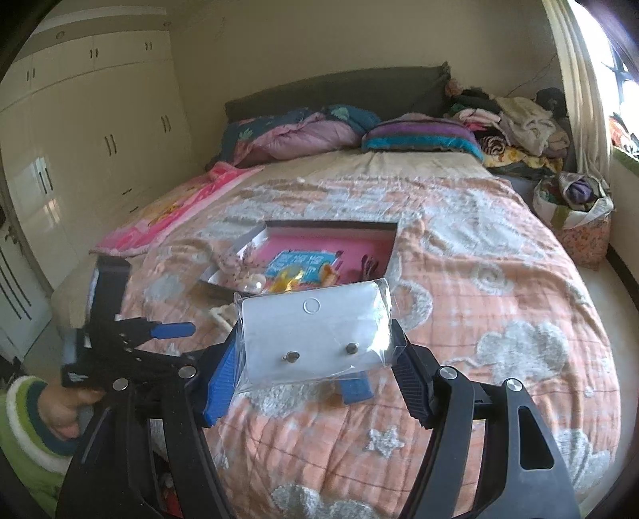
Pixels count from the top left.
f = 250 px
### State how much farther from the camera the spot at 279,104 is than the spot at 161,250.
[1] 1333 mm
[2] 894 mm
[1] 1333 mm

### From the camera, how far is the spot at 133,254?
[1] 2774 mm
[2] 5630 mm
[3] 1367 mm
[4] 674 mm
[4] 674 mm

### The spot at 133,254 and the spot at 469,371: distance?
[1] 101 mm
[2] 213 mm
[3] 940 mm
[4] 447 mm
[3] 940 mm

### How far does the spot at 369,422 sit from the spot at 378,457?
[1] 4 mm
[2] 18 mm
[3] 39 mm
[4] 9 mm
[3] 39 mm

